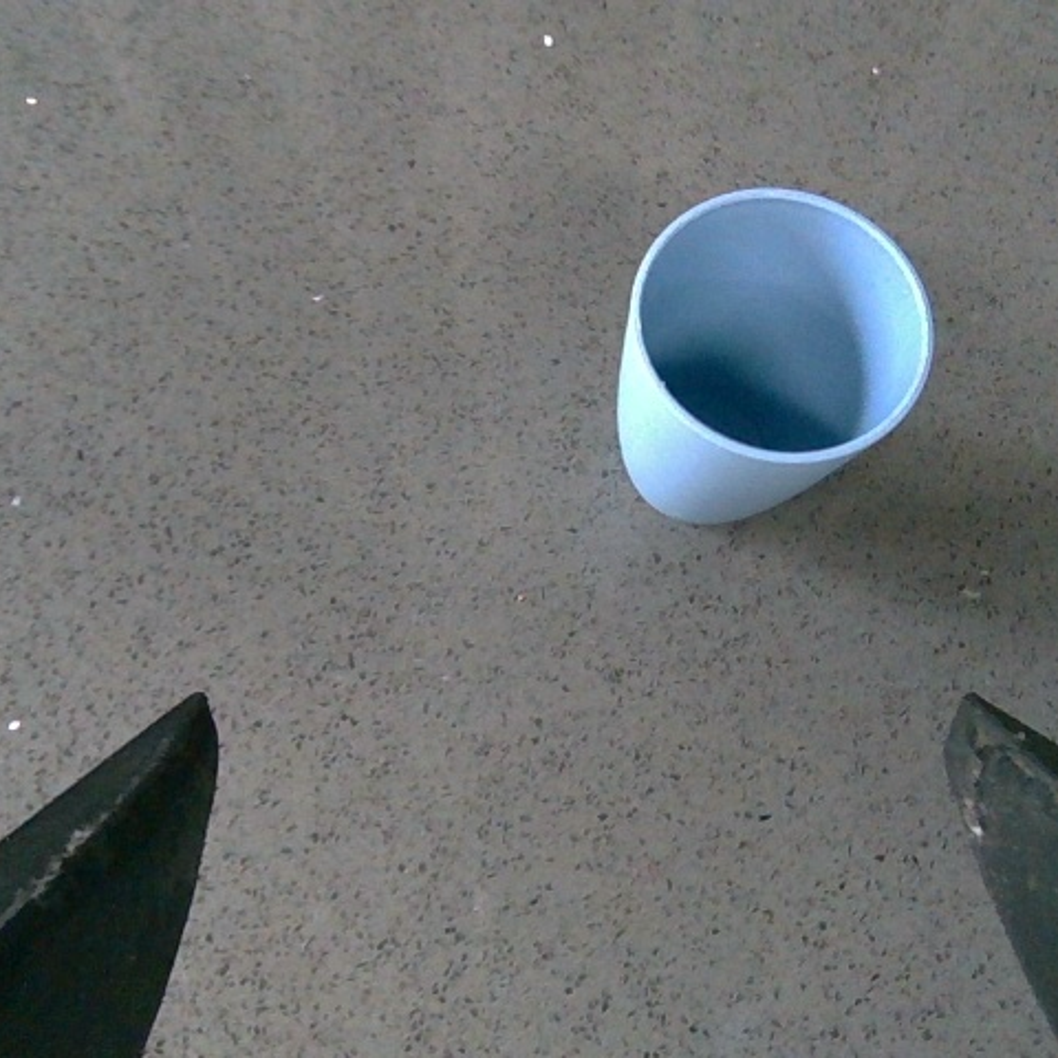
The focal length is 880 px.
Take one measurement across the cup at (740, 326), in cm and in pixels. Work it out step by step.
Real size ~ 7.8 cm
Edges: (672, 224), (835, 468)
Apparent size = sqrt((835 - 672)**2 + (468 - 224)**2) = 293 px
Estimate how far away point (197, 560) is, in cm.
31.6
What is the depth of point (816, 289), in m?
0.26
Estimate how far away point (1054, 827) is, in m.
0.08
